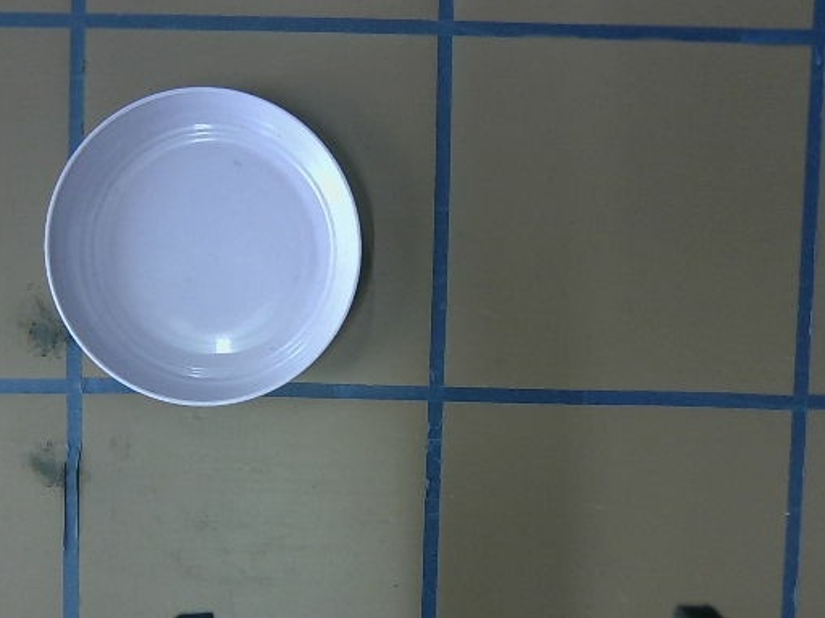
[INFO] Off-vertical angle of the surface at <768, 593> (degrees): 90
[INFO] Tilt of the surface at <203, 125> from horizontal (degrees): 37
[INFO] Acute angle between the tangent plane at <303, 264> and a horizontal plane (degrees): 8
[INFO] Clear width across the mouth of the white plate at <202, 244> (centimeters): 19
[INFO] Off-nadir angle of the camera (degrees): 2
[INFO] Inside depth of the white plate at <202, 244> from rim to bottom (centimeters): 2
